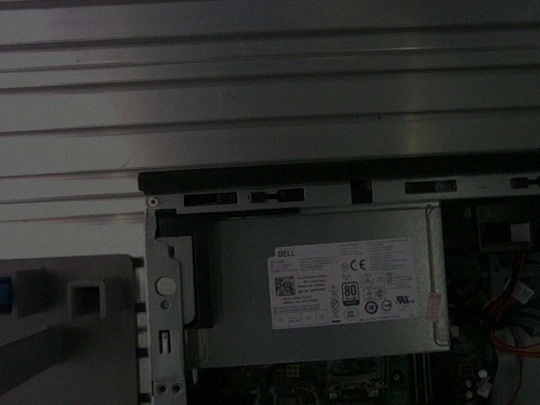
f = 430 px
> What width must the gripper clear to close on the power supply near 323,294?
I'd say 77mm.
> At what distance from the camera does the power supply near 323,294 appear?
223mm or so.
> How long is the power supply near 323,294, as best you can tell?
Around 121mm long.
